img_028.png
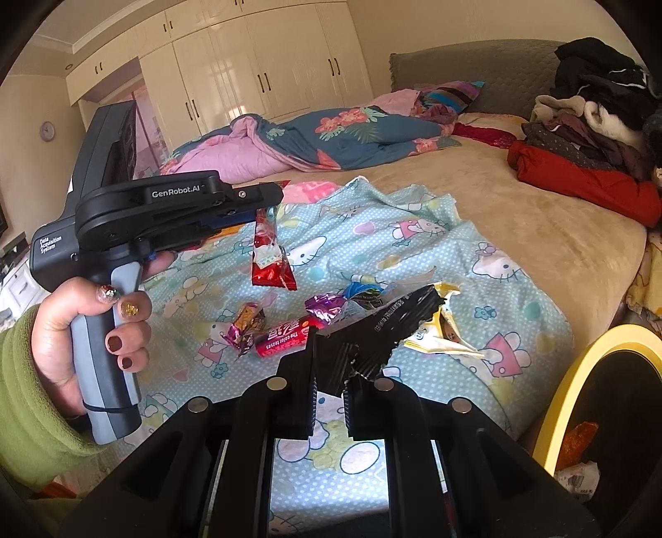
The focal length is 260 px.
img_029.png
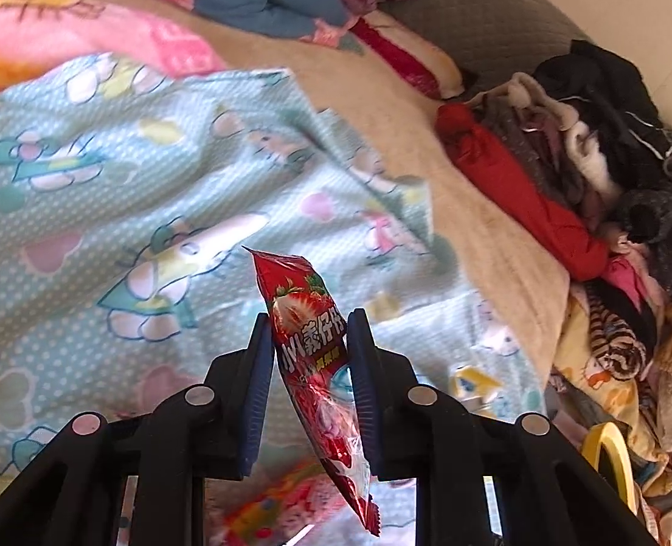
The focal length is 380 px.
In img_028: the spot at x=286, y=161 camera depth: 38.7 inches
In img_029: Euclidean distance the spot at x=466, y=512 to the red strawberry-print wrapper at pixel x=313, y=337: 3.1 inches
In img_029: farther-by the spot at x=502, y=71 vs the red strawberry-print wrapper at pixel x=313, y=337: 40.8 inches
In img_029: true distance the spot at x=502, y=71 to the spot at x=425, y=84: 16.6 inches
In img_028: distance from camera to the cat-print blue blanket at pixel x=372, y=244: 15.9 inches
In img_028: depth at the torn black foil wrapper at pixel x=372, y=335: 4.0 inches
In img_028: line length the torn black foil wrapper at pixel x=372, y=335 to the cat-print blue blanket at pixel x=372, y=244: 12.3 inches
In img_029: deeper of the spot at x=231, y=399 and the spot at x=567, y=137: the spot at x=567, y=137
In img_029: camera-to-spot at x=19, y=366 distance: 4.9 inches
